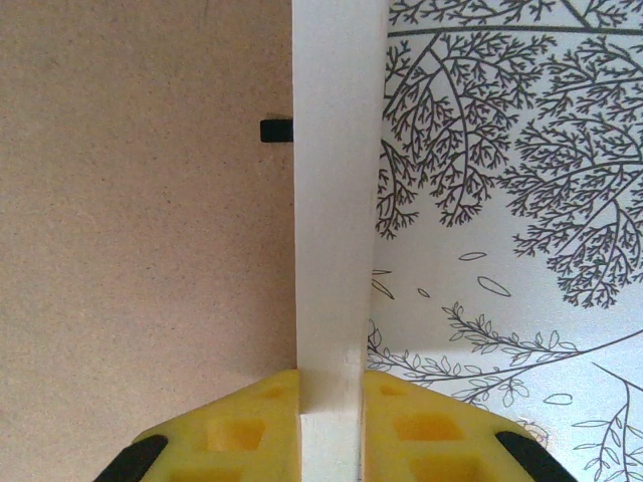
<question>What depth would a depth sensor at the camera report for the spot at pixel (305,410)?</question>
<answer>About 3.8 in</answer>
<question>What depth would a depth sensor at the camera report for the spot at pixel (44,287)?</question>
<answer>About 4.2 in</answer>
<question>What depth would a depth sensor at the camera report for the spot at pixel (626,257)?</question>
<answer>About 3.4 in</answer>
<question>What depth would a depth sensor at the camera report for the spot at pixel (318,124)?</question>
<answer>About 3.1 in</answer>
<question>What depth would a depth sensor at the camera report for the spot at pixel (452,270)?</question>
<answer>About 3.6 in</answer>
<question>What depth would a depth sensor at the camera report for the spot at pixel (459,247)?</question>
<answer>About 3.6 in</answer>
